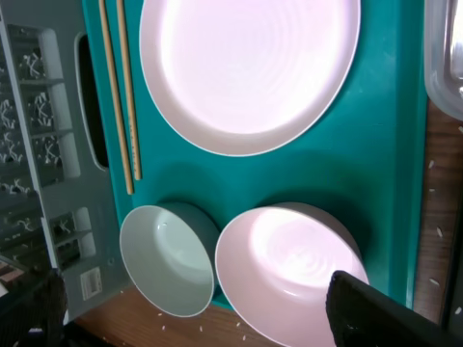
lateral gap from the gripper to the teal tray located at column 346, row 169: 11 centimeters to the right
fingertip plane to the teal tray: 15 centimeters
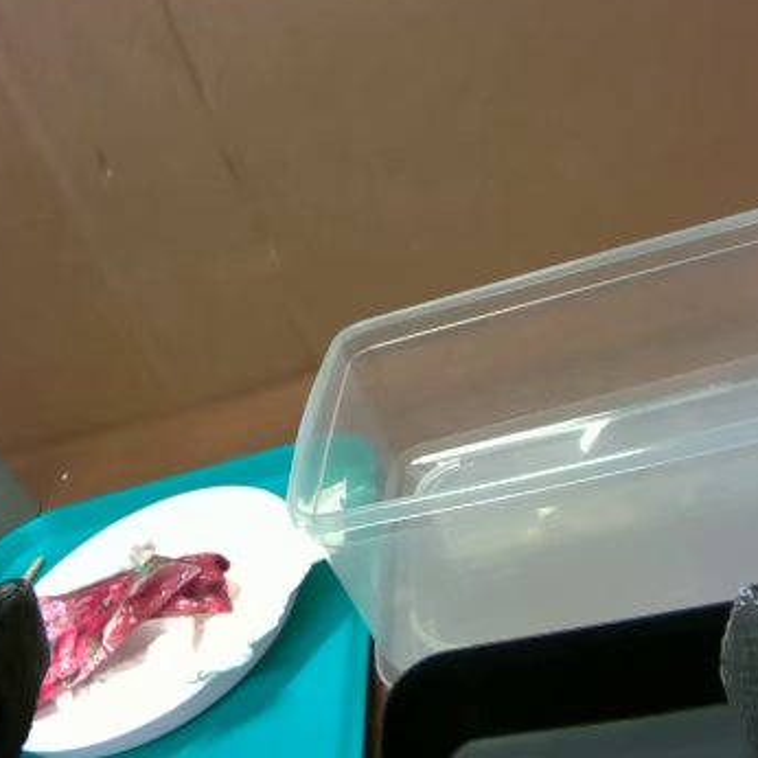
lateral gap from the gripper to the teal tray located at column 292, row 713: 4 centimeters to the left
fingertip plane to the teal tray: 15 centimeters
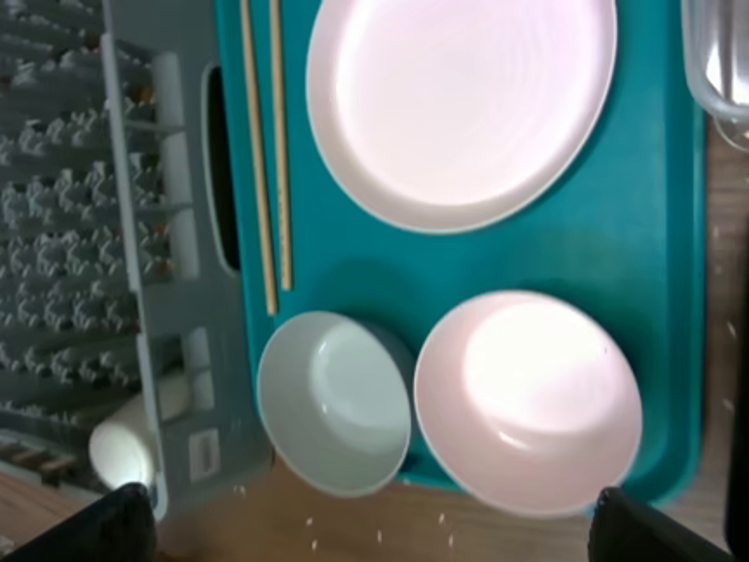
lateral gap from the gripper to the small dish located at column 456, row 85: 5 centimeters to the right
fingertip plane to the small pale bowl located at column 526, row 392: 21 centimeters
